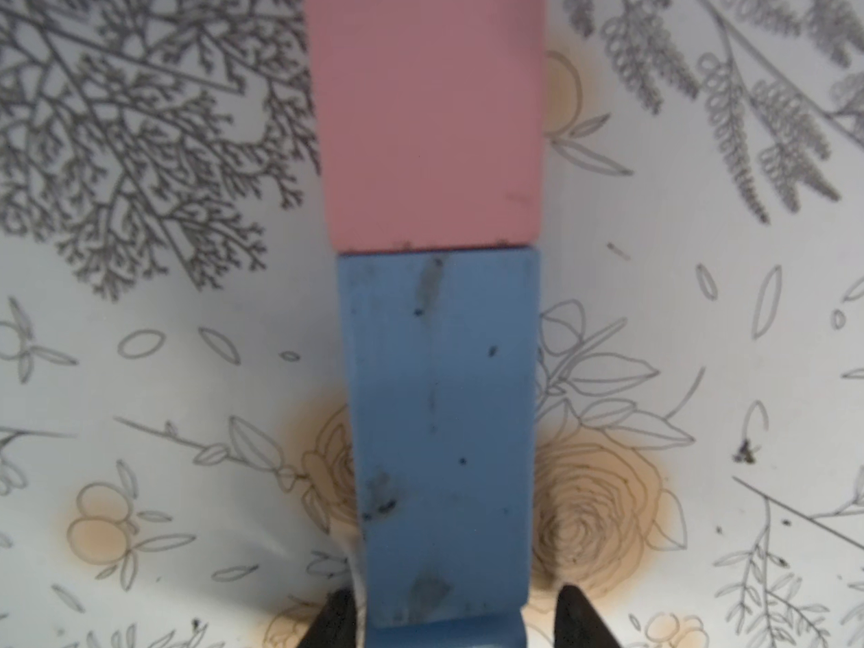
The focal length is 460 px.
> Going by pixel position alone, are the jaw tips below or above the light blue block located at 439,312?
below
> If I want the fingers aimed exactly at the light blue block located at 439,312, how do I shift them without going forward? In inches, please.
0.1 inches left and 2.5 inches up
